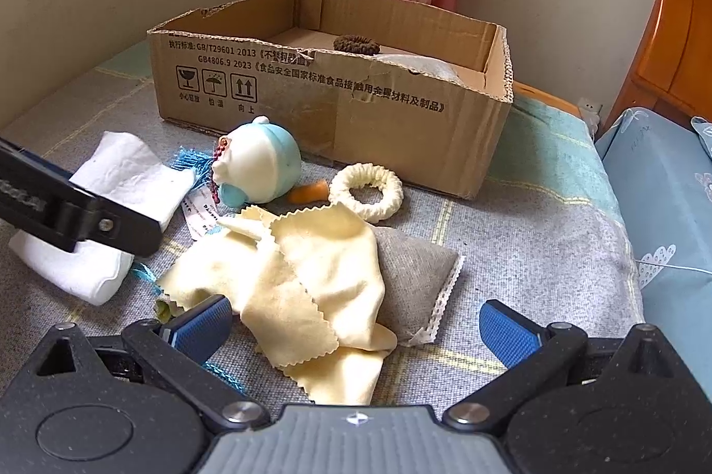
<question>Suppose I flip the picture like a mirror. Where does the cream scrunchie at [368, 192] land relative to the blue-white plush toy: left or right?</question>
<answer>Left.</answer>
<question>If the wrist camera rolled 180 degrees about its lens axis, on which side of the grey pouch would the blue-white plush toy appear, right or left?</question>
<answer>Right.</answer>
